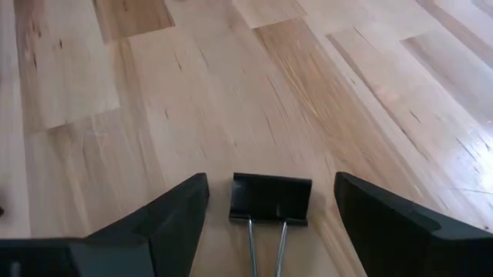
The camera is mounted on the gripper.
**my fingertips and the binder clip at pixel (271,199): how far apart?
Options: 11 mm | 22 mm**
11 mm

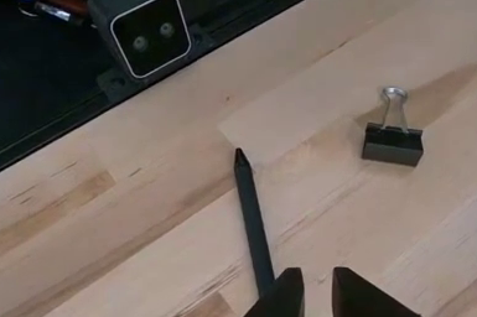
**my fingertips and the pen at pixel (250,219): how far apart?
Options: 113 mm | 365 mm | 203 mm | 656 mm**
113 mm

